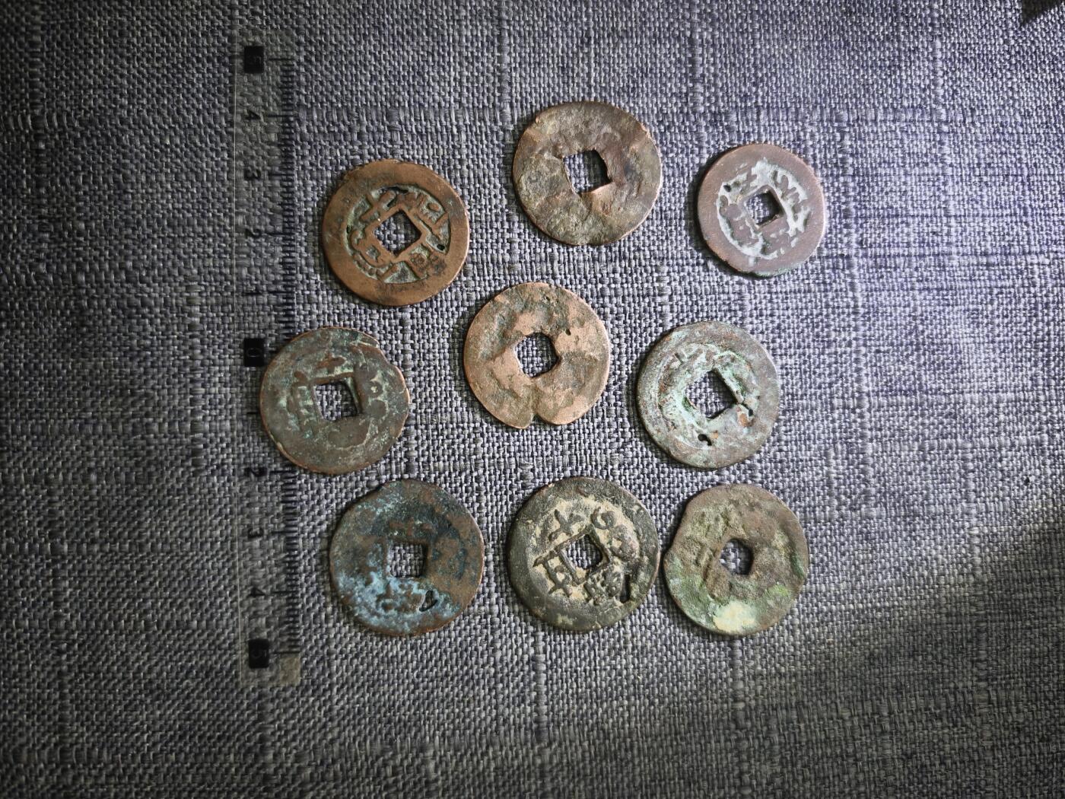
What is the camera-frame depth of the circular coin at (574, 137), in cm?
12.5
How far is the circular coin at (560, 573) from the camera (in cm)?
12.3
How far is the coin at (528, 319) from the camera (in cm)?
12.3
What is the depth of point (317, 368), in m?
0.12
